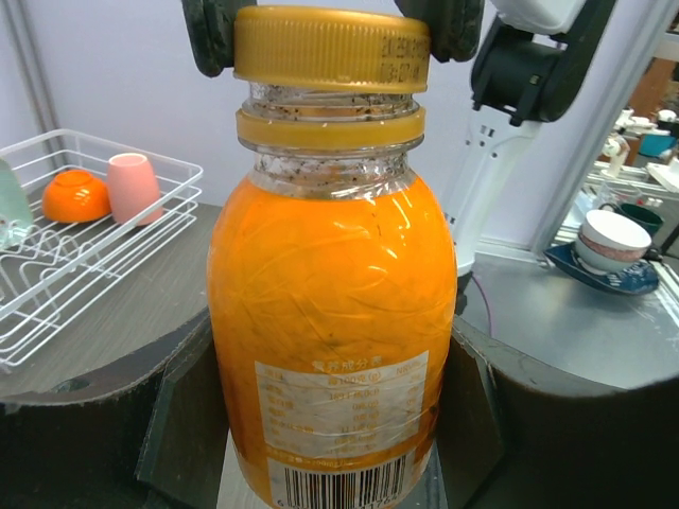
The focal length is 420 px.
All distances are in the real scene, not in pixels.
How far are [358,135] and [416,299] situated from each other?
35 millimetres

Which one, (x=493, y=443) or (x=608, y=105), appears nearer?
(x=493, y=443)

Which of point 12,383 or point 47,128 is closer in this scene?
point 12,383

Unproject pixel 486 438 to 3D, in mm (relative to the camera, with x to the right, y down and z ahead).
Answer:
(29, 36, 82)

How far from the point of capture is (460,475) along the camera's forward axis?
0.10 meters

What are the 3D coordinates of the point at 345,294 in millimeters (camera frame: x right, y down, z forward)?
(1, 7, 81)

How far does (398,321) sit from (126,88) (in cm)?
86.5

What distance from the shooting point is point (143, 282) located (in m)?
0.64

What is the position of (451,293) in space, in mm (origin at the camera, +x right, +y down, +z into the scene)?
(26, 9, 98)

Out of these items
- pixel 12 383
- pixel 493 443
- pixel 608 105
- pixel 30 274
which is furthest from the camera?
pixel 608 105

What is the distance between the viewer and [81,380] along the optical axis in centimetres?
7.5

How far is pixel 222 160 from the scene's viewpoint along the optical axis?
2.718 ft

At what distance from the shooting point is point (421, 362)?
0.10m

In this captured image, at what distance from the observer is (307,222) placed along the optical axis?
0.08 metres

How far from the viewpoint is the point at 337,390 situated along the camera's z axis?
8.9 cm

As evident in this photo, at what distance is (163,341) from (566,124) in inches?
31.01

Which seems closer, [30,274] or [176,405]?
[176,405]

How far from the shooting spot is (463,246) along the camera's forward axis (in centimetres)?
49.0

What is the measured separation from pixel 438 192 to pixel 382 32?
2.521 feet

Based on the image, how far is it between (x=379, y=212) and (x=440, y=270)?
2.0cm

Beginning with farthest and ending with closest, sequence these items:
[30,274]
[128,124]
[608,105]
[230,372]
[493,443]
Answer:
[128,124] > [608,105] > [30,274] > [230,372] > [493,443]

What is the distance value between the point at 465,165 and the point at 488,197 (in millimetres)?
44

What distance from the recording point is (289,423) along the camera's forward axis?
3.75 inches
